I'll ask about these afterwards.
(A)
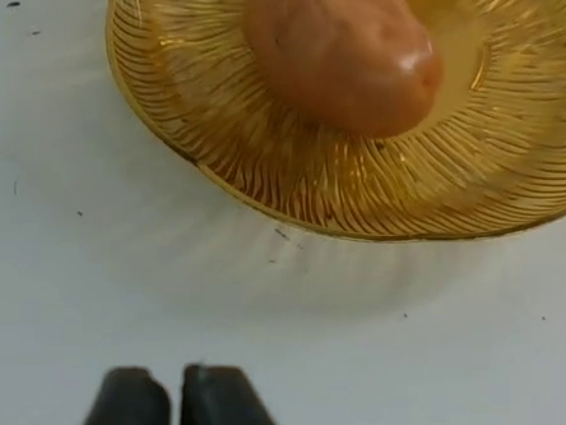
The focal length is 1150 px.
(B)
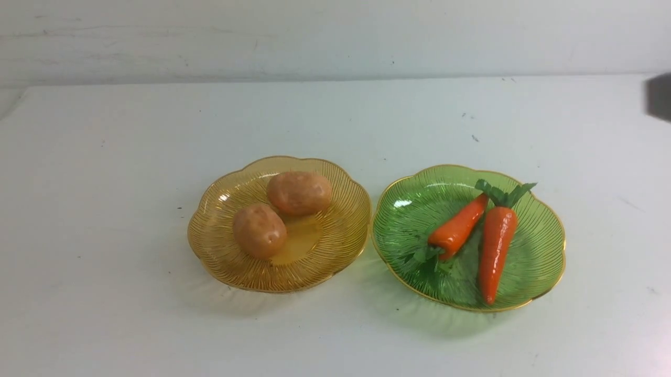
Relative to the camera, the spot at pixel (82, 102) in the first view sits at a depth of 0.51 metres.
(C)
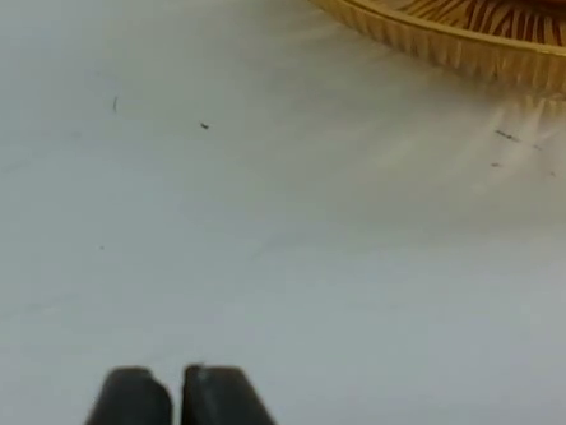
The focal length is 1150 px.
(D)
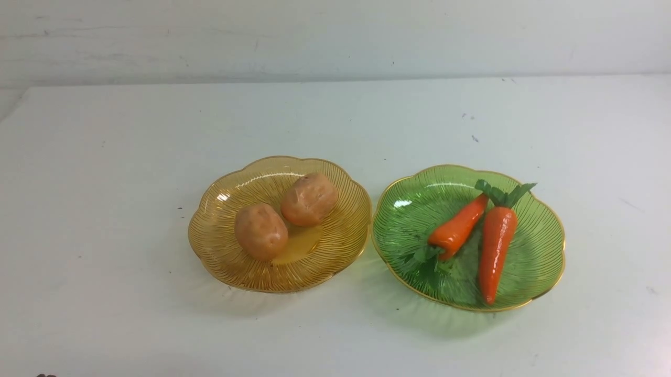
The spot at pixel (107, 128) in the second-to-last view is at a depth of 0.35 metres.
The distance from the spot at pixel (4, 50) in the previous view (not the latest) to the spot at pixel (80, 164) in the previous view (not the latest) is 0.07 metres.
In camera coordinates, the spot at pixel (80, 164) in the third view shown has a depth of 0.34 metres.
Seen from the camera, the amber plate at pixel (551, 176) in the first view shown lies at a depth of 0.49 metres.
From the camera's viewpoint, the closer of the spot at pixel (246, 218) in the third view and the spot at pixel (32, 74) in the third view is the spot at pixel (246, 218) in the third view.
